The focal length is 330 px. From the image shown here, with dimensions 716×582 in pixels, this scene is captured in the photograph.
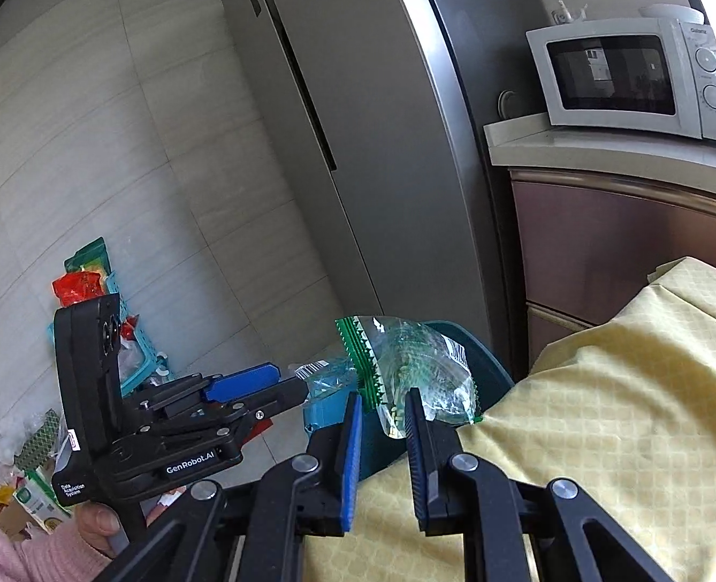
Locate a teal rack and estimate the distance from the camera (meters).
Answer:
(127, 357), 0.968 meters

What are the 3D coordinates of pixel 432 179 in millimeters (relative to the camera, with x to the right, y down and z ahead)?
(151, -234, 643)

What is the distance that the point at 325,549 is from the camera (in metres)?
0.148

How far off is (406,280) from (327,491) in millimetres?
900

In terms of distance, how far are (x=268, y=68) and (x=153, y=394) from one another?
1136mm

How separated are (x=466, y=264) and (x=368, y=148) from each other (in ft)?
1.211

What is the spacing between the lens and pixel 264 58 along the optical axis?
910mm

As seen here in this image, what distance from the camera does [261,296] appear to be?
1.417m

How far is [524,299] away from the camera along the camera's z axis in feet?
2.474

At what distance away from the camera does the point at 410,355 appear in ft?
0.472

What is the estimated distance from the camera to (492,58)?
1.793ft

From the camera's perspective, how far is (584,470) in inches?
5.11

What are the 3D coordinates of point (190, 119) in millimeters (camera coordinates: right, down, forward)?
(-684, -706, 1076)

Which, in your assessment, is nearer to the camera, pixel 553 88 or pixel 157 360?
pixel 553 88

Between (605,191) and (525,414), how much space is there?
1.487 ft

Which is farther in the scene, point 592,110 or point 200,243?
point 200,243

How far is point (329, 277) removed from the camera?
152.0 centimetres

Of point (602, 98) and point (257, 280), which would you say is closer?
point (602, 98)
